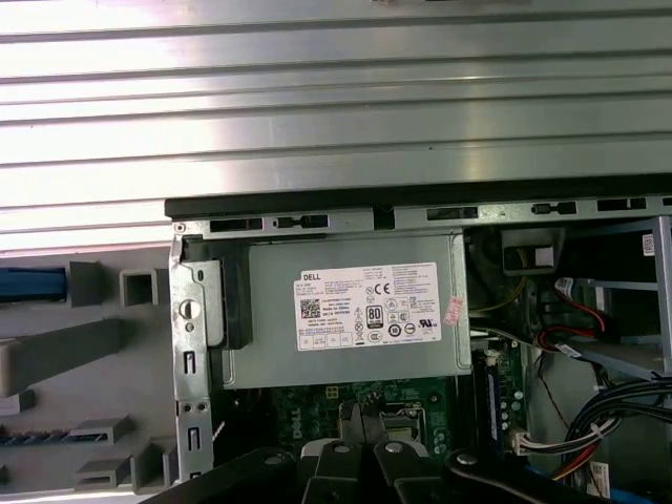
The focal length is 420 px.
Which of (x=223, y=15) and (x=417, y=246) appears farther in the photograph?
(x=223, y=15)

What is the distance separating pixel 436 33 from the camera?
38.7cm

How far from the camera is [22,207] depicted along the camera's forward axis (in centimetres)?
37.8

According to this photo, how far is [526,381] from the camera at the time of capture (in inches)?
14.24

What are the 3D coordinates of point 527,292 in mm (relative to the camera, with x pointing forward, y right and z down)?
(364, 170, 30)

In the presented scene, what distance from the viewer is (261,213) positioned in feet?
0.70

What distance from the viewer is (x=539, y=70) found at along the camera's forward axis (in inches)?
15.28

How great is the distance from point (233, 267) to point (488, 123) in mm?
292

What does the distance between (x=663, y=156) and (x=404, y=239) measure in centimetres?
32.7

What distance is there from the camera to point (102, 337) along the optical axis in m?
0.35

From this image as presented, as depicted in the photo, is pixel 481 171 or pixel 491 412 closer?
pixel 491 412

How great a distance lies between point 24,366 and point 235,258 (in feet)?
0.50

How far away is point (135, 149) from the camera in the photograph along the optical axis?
0.38m

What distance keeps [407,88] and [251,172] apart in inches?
6.49

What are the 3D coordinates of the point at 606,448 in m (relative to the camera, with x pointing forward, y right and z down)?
(0.361, 0.239, 0.168)

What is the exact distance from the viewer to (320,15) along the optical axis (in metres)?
0.39

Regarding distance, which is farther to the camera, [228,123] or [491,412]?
[228,123]

